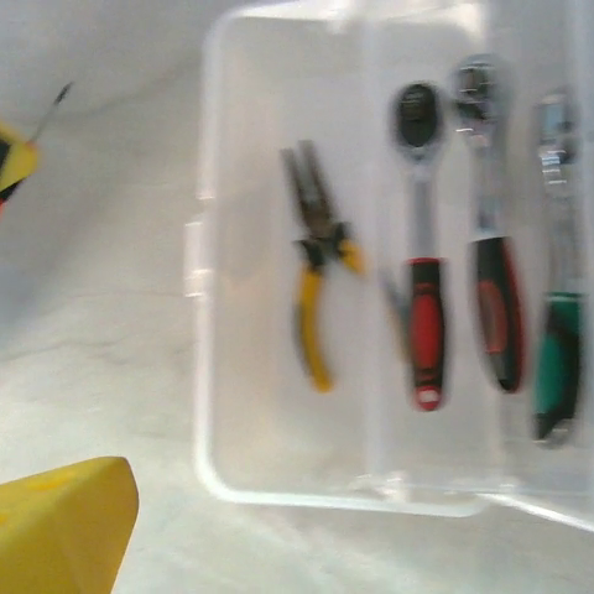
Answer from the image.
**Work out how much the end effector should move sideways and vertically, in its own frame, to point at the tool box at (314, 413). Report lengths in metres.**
Shift 0.036 m left and 0.131 m down.

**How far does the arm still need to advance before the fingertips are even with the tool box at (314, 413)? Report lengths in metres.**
I'd say 0.178 m.

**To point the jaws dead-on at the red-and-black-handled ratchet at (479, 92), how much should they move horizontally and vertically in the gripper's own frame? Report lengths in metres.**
Move 0.046 m right and 0.060 m up.

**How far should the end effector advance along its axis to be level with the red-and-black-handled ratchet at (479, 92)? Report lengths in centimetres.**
Roughly 16.2 cm ahead of the tips.

